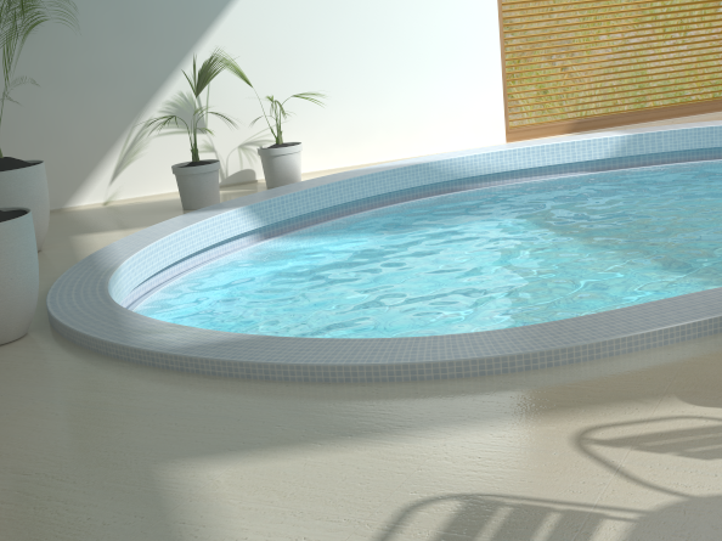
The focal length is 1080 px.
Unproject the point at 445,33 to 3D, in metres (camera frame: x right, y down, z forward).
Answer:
(0.82, -2.30, 10.56)

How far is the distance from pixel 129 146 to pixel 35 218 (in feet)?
7.38

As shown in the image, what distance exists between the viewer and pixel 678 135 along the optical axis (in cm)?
1033

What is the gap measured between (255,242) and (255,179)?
64.1 inches

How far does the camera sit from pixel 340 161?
10.5 m

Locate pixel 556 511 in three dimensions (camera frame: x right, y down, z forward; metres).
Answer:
(0.57, 0.70, 3.15)

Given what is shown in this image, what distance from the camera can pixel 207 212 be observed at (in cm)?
839

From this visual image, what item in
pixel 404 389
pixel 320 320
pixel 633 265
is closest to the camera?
pixel 404 389

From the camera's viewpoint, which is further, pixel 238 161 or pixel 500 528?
pixel 238 161

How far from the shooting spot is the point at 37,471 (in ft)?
12.5

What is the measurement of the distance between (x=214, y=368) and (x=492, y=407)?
131 cm

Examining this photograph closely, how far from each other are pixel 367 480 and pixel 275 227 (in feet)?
18.4

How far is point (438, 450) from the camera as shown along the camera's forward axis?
3665mm

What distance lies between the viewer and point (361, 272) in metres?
7.37

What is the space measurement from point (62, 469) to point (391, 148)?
7.20 m

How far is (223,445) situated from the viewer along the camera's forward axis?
12.8 ft

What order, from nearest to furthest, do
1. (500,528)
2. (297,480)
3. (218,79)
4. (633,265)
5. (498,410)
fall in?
1. (500,528)
2. (297,480)
3. (498,410)
4. (633,265)
5. (218,79)

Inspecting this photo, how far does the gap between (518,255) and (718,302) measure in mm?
2712

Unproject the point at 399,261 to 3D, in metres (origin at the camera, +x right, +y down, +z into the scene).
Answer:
(0.27, -0.06, 7.59)

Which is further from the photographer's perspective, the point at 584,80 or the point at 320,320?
the point at 584,80

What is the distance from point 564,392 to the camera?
409cm

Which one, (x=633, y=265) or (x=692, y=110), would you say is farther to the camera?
(x=692, y=110)

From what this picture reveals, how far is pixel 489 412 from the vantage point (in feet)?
13.0
